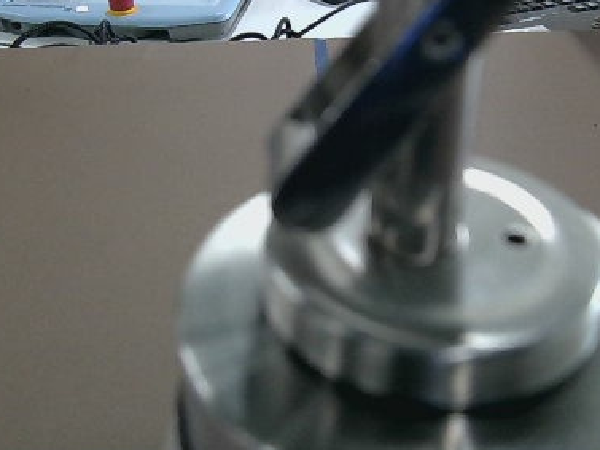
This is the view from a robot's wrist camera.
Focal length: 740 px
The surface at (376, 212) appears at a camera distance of 6.0 inches.
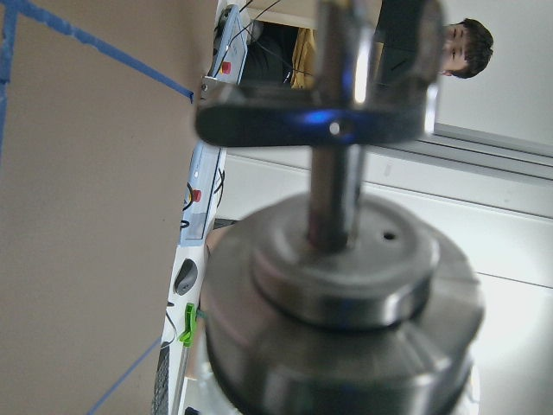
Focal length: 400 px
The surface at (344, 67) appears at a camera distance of 4.2 inches.
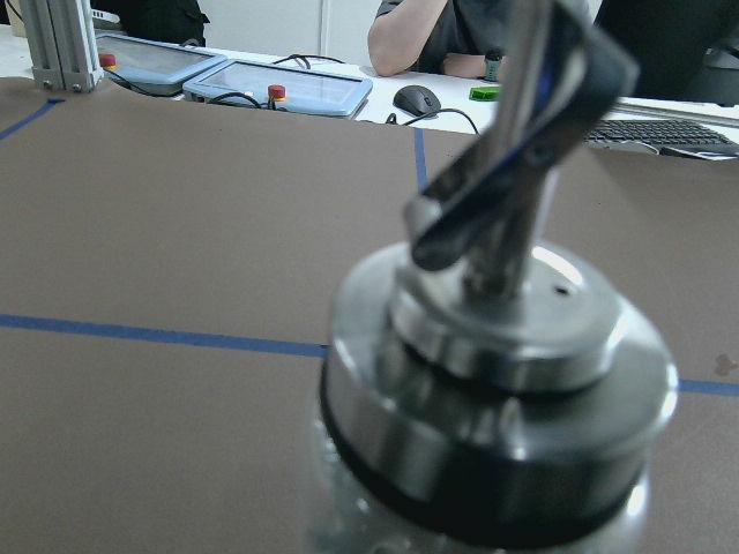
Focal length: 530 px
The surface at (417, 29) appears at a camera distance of 47.0 inches.
